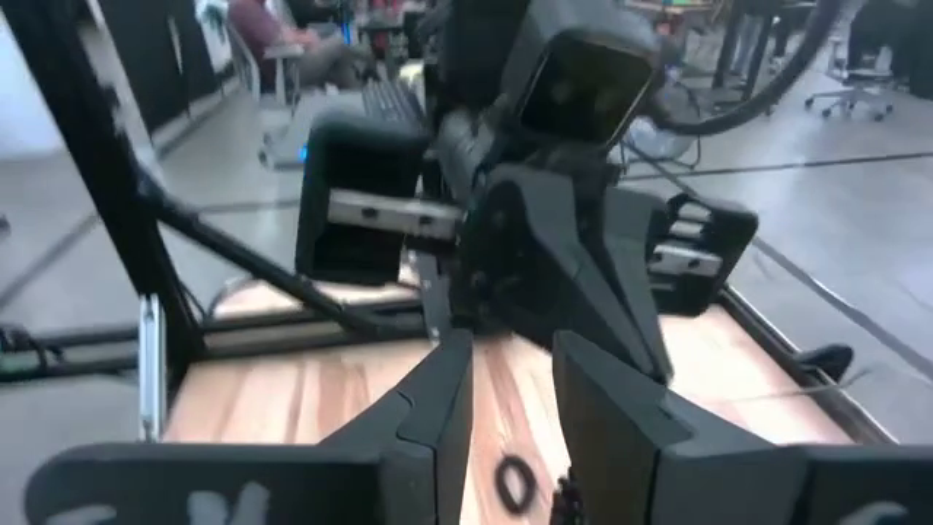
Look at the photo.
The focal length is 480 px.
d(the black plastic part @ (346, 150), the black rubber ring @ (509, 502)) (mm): 387
